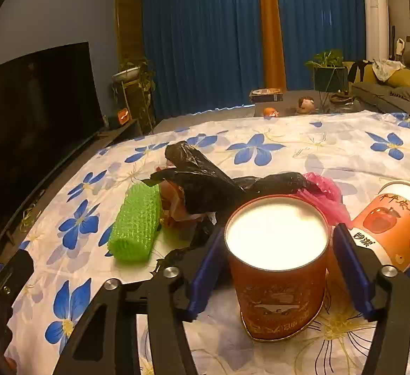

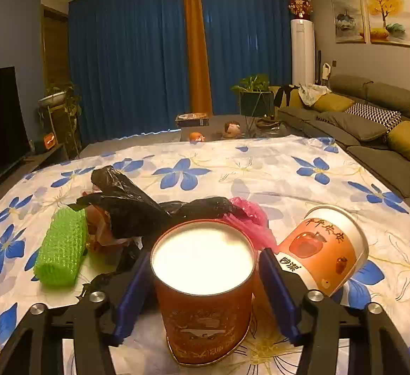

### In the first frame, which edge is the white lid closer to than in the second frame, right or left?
right

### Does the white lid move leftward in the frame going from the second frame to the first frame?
no

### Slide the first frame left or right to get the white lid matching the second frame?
left

